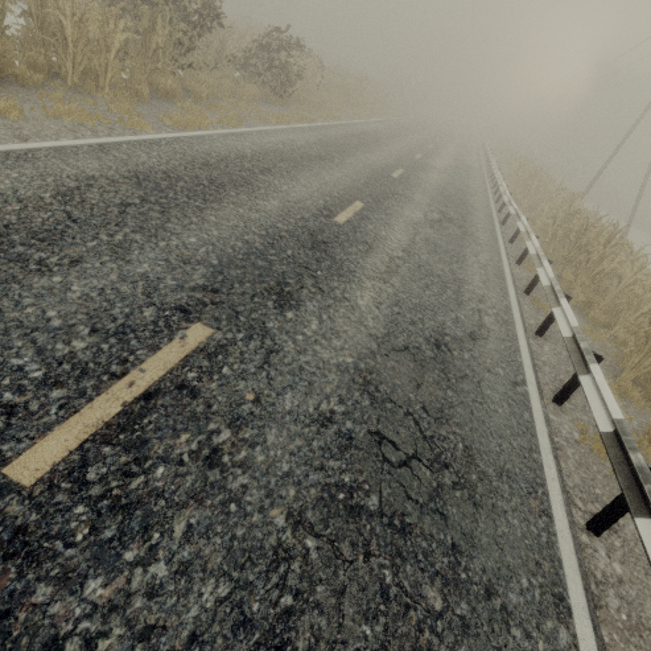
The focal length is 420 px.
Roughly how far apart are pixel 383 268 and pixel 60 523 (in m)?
5.07

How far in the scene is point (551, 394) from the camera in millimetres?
5817

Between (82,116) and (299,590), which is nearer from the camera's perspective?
(299,590)

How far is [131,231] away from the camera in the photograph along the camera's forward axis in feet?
15.4

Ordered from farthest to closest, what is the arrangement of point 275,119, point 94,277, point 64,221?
1. point 275,119
2. point 64,221
3. point 94,277

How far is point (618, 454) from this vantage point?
3.77 m

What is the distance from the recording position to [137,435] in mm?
2862

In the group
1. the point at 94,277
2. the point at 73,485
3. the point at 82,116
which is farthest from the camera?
the point at 82,116

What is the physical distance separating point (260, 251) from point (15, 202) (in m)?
2.49

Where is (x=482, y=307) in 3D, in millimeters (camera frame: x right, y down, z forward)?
(2686, -333, 6967)

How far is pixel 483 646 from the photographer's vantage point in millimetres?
2664

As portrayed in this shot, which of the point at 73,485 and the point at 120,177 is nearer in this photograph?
the point at 73,485

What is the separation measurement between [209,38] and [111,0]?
381 centimetres

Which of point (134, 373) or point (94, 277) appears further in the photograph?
point (94, 277)

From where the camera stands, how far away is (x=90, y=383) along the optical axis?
3031 mm

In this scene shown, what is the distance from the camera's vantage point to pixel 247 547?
8.45 feet

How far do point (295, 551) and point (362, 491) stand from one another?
0.69 metres

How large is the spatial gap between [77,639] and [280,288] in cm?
340

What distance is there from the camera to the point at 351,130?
54.9ft

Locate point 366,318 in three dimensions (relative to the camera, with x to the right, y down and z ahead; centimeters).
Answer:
(51, -10, 508)

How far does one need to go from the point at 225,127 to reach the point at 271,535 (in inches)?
397

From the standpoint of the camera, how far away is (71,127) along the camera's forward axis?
6940 millimetres
